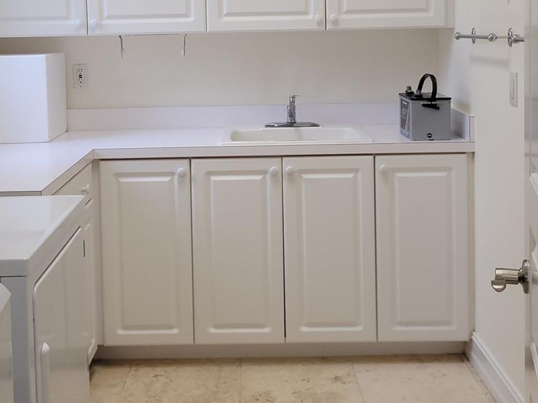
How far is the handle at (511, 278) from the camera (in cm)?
159.0
